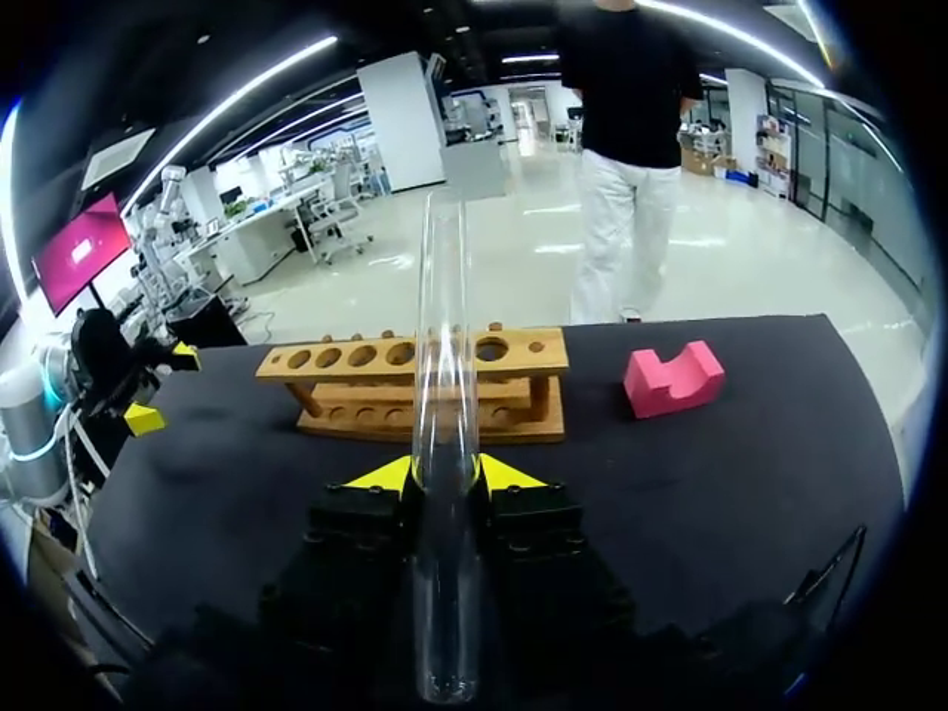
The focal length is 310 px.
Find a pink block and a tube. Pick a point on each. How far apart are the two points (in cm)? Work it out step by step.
Pink block: pixel (689, 381), depth ≈ 20.2 cm
Tube: pixel (446, 566), depth ≈ 8.1 cm
Gap across the image ≈ 19.8 cm
Depth gap = 20.2 − 8.1 = 12.1 cm
Total distance = √(gap across the image² + depth gap²) = √(19.8² + 12.1²) = 23.2 cm
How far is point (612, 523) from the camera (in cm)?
16.3
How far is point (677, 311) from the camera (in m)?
1.401
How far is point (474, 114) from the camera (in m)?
4.304
